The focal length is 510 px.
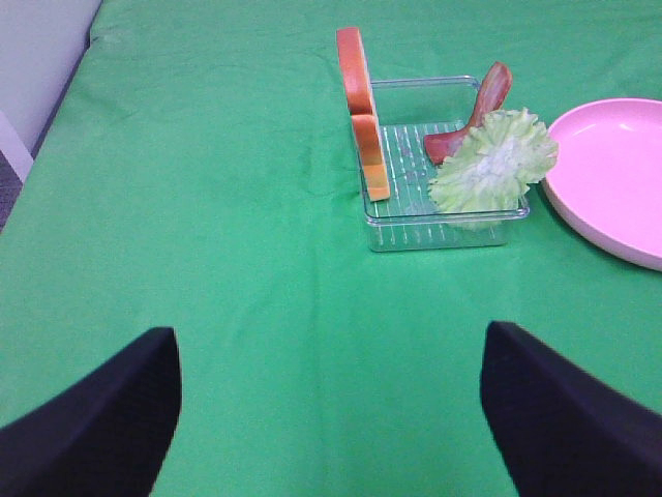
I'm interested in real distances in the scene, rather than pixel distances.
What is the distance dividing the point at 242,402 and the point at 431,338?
0.484 feet

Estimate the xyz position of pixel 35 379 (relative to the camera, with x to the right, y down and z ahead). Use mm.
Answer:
(-214, 112, 376)

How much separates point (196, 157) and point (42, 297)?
194 millimetres

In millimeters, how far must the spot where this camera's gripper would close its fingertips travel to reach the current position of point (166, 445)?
40

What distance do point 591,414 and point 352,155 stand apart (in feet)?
1.507

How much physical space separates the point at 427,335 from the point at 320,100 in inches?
12.36

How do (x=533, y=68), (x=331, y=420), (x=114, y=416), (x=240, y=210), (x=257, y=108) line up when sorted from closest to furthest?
1. (x=114, y=416)
2. (x=331, y=420)
3. (x=240, y=210)
4. (x=257, y=108)
5. (x=533, y=68)

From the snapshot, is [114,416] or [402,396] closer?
[114,416]

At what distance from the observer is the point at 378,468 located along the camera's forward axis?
0.332m

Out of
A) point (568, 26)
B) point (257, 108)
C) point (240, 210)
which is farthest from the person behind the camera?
point (568, 26)

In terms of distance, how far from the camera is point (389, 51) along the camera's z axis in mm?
654

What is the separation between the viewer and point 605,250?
1.409ft

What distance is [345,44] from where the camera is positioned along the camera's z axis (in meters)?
0.410

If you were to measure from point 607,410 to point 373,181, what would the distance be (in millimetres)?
387

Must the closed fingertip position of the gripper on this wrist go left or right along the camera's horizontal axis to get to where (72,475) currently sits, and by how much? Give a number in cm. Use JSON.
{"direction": "left", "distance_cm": 3.6}

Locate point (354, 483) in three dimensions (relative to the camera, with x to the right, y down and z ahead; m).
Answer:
(0.016, 0.163, 0.327)

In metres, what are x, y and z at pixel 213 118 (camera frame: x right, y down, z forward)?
(-0.129, -0.120, 0.572)

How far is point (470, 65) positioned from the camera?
24.76 inches

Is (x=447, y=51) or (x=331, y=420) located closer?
(x=331, y=420)

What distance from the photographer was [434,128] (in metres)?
0.552

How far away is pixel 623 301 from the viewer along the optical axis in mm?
409

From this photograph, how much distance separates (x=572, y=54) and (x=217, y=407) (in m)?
0.582

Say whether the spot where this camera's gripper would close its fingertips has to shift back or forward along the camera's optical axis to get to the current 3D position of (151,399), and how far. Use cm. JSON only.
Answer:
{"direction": "back", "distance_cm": 1.9}

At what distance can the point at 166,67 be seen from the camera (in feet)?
2.096

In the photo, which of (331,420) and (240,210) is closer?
(331,420)

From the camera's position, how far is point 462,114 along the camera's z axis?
55.2cm

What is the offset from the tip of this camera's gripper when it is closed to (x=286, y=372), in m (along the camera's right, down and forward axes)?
(-0.031, 0.076, 0.254)
